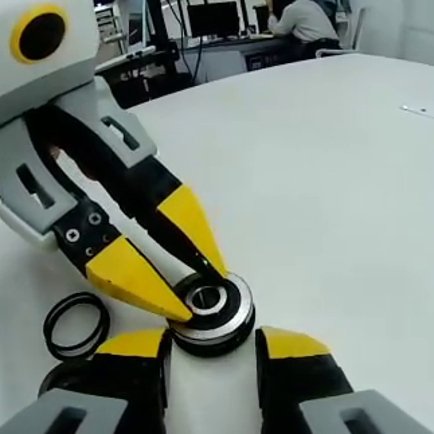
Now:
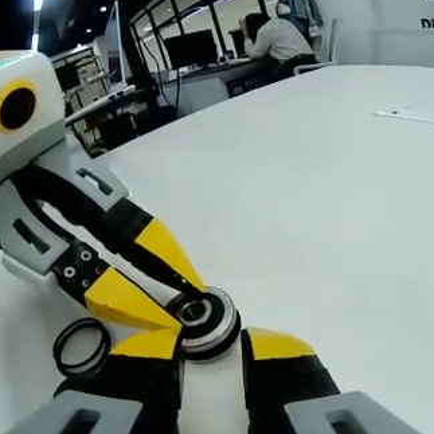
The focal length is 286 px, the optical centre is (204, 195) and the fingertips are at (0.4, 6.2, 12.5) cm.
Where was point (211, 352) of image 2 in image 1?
[220, 347]
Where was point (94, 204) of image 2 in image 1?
[116, 159]
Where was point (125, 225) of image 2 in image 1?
[148, 187]
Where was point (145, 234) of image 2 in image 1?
[170, 201]
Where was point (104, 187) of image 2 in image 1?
[129, 140]
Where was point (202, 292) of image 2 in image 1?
[222, 277]
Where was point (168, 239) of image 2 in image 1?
[195, 211]
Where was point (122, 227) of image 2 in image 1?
[145, 190]
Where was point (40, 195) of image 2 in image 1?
[56, 141]
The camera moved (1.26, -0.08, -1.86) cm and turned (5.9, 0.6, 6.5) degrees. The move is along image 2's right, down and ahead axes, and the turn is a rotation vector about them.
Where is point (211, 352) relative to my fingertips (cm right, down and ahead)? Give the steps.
In image 1: (220, 347)
Lens distortion: too large to triangulate
Depth by eye ≈ 12.5 cm
Right of the camera ≈ 0.3 cm
Down from the camera ≈ 7.7 cm
From the fingertips = (right, down, depth) - fingertips = (0.3, 7.7, 12.5) - (0.4, 6.2, 12.5) = (-0.1, 1.5, 0.0) cm
Would closing now pinch that exact spot? maybe
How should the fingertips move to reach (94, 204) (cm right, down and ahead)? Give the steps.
In image 1: (116, 159)
Lens distortion: too large to triangulate
Depth by eye ≈ 14.9 cm
Right of the camera ≈ -6.0 cm
Down from the camera ≈ 0.5 cm
From the fingertips = (right, down, depth) - fingertips = (-6.0, 0.5, 14.9) - (0.4, 6.2, 12.5) = (-6.4, -5.7, 2.4) cm
Would closing now pinch that exact spot? no
